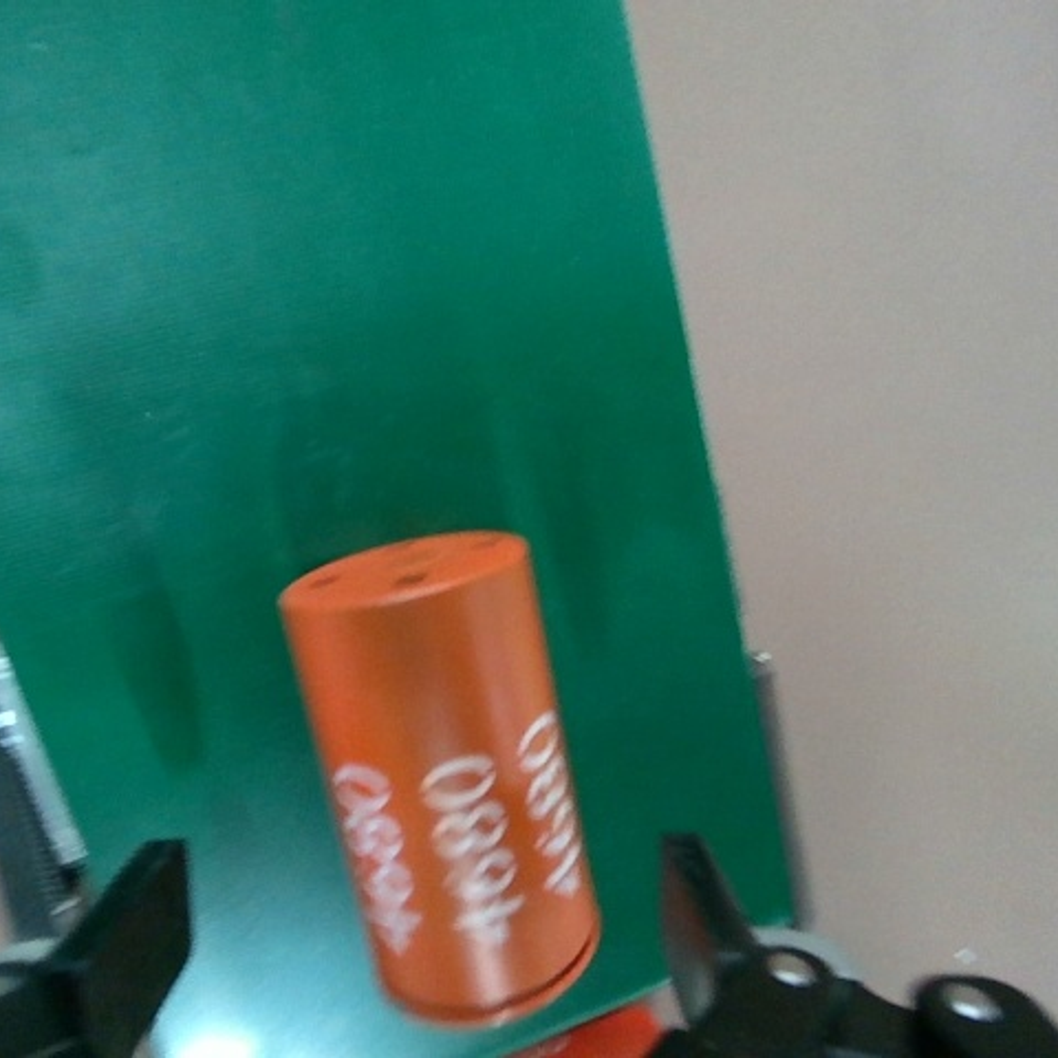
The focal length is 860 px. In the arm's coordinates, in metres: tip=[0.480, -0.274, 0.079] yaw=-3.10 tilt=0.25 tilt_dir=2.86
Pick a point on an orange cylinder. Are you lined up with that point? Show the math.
Orange cylinder: pixel (444, 772)
Spot straight below the gripper: (429, 861)
Error right in the picture ≈ -0.001 m
Error up in the picture ≈ 0.027 m
Picture right, in the arm's axes = (cos(yaw), sin(yaw)) = (cos(-3.10), sin(-3.10)) = (-0.999, -0.042)
Picture up, in the arm's axes = (-sin(yaw), cos(yaw)) = (0.042, -0.999)
Move = error right × picture right + error up × picture up = -0.001 × (-0.999, -0.042) + 0.027 × (0.042, -0.999) = (0.002, -0.027) m
New position = tip + move = (0.480, -0.274) + (0.002, -0.027) = (0.482, -0.301) m
Distance to move = √(0.002² + (-0.027)²) = 0.027 m
Lined up (within 0.02 m)? 0.027 ≥ 0.02, so no
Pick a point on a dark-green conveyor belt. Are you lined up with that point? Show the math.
Dark-green conveyor belt: pixel (325, 331)
Spot straight below the gripper: (429, 861)
Error right in the picture ≈ -0.015 m
Error up in the picture ≈ 0.101 m
Picture right, in the arm's axes = (cos(yaw), sin(yaw)) = (cos(-3.10), sin(-3.10)) = (-0.999, -0.042)
Picture up, in the arm's axes = (-sin(yaw), cos(yaw)) = (0.042, -0.999)
Move = error right × picture right + error up × picture up = -0.015 × (-0.999, -0.042) + 0.101 × (0.042, -0.999) = (0.019, -0.100) m
New position = tip + move = (0.480, -0.274) + (0.019, -0.100) = (0.499, -0.374) m
Distance to move = √(0.019² + (-0.100)²) = 0.102 m
Lined up (within 0.02 m)? 0.102 ≥ 0.02, so no
